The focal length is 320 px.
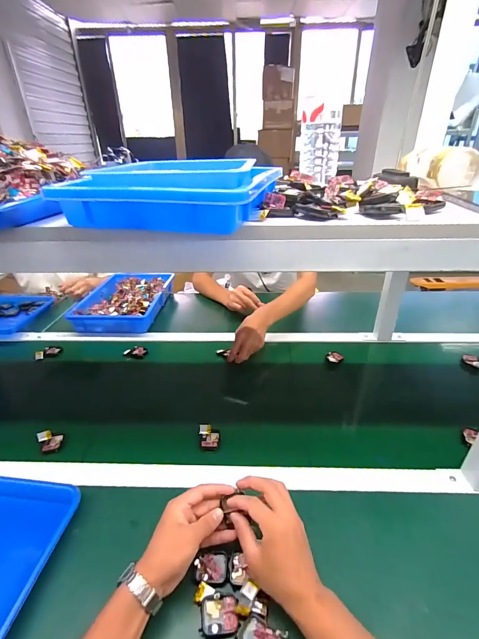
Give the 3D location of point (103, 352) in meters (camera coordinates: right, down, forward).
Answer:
(-0.360, 0.087, 0.838)

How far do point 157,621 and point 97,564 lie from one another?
129mm

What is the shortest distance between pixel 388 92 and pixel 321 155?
2.166m

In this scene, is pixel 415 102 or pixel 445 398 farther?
pixel 445 398

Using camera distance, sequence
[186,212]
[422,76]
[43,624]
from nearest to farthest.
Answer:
1. [186,212]
2. [43,624]
3. [422,76]

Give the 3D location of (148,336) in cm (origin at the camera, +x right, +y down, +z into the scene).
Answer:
(-24.8, 4.6, 86.3)

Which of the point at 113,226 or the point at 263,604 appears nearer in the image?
the point at 113,226

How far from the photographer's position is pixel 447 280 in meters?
2.342

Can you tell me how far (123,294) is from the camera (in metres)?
1.022

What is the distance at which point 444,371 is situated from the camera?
0.812 m

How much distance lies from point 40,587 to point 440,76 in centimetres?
105.7

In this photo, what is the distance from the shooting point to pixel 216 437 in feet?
1.957

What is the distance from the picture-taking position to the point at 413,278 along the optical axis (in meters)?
2.503

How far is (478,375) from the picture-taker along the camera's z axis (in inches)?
29.65

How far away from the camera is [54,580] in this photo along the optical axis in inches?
16.65

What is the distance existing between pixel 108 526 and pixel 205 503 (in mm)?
166

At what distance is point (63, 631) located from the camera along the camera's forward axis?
396mm

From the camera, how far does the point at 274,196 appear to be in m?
0.377

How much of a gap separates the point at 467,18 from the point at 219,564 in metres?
0.954

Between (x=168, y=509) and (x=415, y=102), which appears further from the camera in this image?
(x=415, y=102)

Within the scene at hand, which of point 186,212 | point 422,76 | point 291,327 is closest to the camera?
point 186,212

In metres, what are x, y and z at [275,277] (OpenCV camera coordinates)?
(0.135, -0.159, 1.186)

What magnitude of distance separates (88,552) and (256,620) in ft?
0.817
